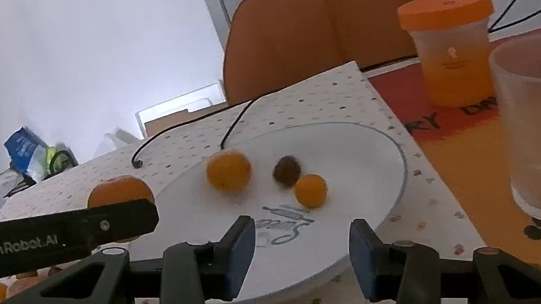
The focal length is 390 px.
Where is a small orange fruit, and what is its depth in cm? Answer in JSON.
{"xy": [229, 167], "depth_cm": 32.6}
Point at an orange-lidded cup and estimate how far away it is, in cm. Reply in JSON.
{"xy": [447, 26], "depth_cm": 34.2}
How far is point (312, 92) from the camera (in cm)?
54.7
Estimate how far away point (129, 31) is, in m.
1.673
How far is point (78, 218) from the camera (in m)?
0.133
